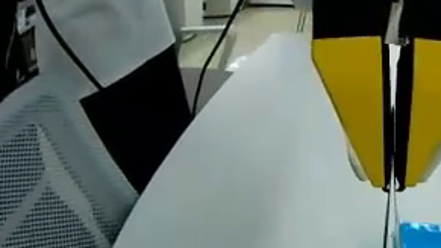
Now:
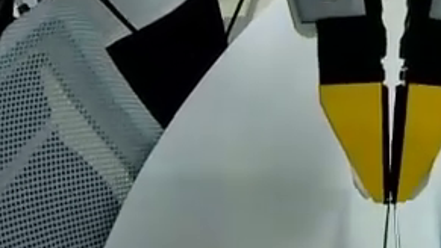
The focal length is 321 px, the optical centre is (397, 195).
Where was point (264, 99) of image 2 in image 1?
[224, 175]
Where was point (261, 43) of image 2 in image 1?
[224, 117]
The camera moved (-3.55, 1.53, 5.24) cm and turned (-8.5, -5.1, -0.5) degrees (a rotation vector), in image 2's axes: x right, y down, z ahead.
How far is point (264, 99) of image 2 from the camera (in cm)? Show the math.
In image 1: (224, 175)
Lens distortion: too large to triangulate
Estimated depth ≈ 24.3 cm
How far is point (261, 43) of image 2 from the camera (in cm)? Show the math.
In image 1: (224, 117)
Lens distortion: too large to triangulate
Estimated depth ≈ 30.6 cm
